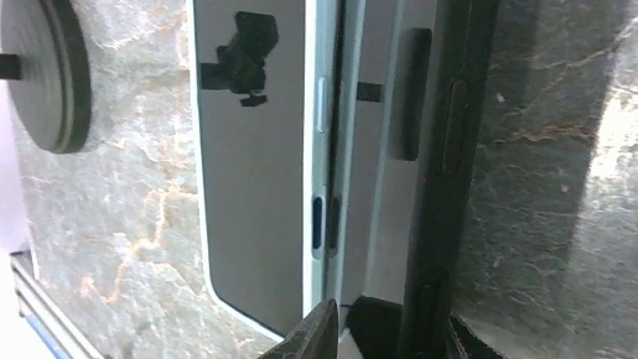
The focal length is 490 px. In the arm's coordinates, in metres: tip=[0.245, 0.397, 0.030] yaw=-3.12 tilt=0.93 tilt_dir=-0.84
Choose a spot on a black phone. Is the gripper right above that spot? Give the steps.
Black phone: at (390, 285)
Where the gripper would land: (395, 307)
Error right in the picture: about -0.003 m
Error up in the picture: about 0.006 m
Picture right, in the arm's axes = (cos(yaw), sin(yaw)) = (cos(-3.12), sin(-3.12)) = (-1.000, -0.022)
Picture up, in the arm's axes = (-sin(yaw), cos(yaw)) = (0.022, -1.000)
Move = error right * picture right + error up * picture up = -0.003 * (-1.000, -0.022) + 0.006 * (0.022, -1.000) = (0.003, -0.006) m
Target = tip + move = (0.245, 0.397) + (0.003, -0.006) = (0.248, 0.391) m
Length of the move = sqrt(0.003^2 + (-0.006)^2) = 0.007 m
Lined up (within 0.02 m)? 0.007 < 0.02, so yes
